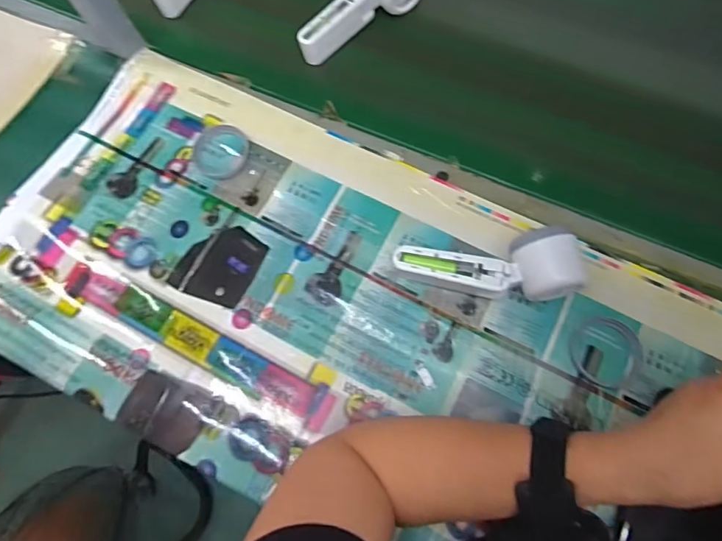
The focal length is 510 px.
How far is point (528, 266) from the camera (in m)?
0.427
